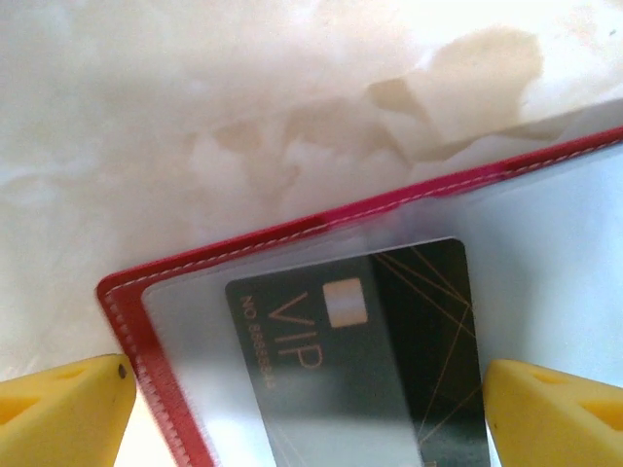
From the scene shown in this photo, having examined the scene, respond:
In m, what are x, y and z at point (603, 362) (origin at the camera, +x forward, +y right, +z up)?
(0.097, 0.076, -0.032)

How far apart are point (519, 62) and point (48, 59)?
10.5cm

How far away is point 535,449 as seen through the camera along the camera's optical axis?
0.243ft

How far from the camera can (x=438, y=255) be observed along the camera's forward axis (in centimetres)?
8.6

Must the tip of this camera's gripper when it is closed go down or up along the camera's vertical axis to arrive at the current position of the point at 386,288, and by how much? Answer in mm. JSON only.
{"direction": "up", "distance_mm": 22}

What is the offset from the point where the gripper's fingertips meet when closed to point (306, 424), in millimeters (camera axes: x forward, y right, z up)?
(2, -1, -13)

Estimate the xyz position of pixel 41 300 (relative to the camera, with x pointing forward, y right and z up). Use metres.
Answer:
(0.098, -0.068, -0.016)

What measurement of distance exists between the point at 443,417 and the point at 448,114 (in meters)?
0.07

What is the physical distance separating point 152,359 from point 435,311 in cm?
7.1

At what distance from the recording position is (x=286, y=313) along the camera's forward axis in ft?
0.30

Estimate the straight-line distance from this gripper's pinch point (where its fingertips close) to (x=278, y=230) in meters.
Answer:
0.04

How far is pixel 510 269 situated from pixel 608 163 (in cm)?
3.3

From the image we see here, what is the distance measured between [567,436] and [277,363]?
59mm

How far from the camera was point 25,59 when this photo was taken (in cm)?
8.4

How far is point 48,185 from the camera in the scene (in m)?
0.09

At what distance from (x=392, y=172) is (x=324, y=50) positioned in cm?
3.2

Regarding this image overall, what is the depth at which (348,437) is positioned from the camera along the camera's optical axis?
9.6 centimetres

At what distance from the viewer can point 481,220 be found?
88 millimetres

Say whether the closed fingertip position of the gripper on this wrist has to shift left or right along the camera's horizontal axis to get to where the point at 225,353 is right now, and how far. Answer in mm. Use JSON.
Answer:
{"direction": "left", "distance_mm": 20}

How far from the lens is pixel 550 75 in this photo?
0.09 m

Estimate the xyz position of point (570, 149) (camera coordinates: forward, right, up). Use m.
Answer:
(0.090, 0.063, 0.021)

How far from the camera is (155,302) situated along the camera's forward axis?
0.310 feet
